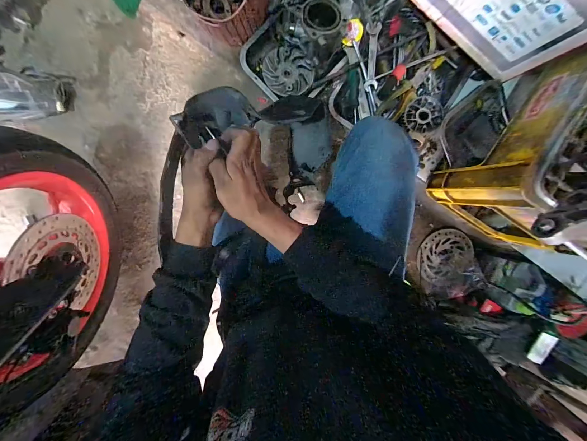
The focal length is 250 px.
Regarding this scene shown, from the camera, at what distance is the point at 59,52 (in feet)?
2.215

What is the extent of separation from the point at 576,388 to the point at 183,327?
3.300 ft

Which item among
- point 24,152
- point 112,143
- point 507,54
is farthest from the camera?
point 112,143

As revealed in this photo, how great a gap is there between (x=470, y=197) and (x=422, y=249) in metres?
0.307

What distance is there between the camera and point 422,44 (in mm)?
568

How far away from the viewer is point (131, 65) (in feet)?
2.244

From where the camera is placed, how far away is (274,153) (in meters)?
0.741

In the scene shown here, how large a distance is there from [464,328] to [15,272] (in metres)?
1.045

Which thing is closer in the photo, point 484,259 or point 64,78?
point 64,78

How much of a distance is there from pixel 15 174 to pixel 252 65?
0.499 meters

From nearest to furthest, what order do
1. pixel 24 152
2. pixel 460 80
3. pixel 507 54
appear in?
pixel 24 152 < pixel 507 54 < pixel 460 80

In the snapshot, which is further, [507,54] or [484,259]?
[484,259]

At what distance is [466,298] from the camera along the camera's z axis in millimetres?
760

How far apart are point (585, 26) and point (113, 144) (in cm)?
104.1

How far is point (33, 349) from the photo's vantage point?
1.342 feet

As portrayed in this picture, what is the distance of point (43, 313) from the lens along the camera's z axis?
16.96 inches

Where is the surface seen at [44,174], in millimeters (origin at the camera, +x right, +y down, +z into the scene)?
(-484, -90, 487)

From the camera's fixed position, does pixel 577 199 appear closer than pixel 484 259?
Yes

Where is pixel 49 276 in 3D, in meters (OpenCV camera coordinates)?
(-0.444, 0.102, 0.457)

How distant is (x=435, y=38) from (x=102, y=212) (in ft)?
2.944

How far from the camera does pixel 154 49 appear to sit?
68.4 centimetres

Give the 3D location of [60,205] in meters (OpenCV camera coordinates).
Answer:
(-0.508, -0.032, 0.546)

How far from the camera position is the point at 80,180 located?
1.868 feet
